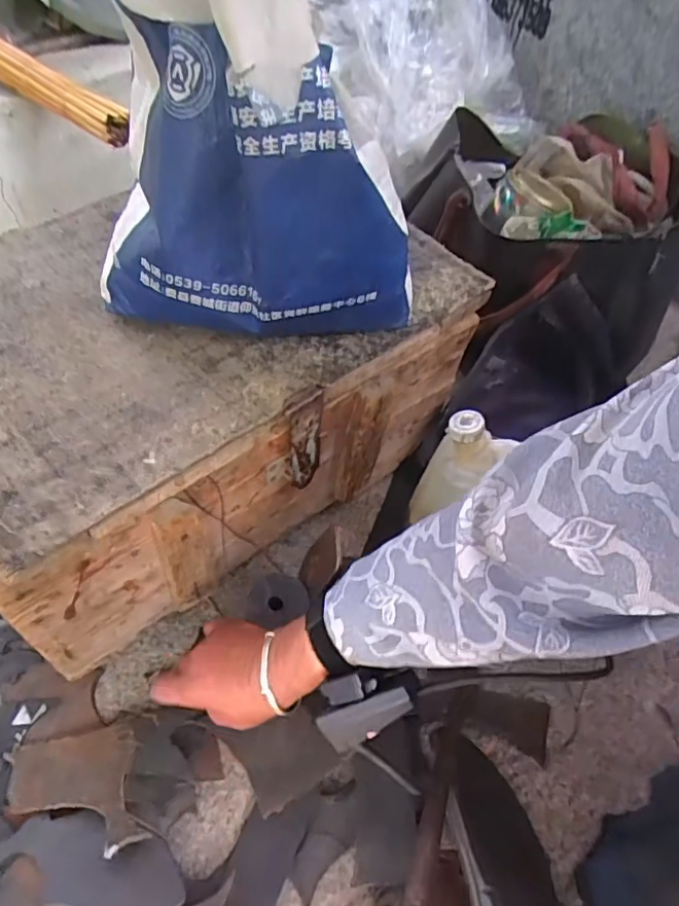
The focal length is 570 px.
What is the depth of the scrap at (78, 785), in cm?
45.9
